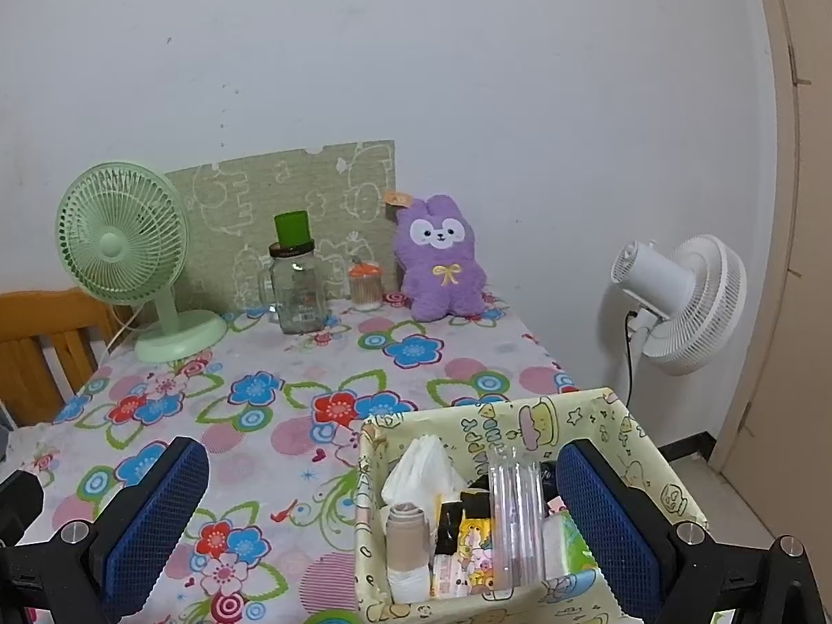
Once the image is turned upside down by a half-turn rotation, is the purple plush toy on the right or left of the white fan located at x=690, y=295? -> right
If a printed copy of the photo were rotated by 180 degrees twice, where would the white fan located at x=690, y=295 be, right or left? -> right
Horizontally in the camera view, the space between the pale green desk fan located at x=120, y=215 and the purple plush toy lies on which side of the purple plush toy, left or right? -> left
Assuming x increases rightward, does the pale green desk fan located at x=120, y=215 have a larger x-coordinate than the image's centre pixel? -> no
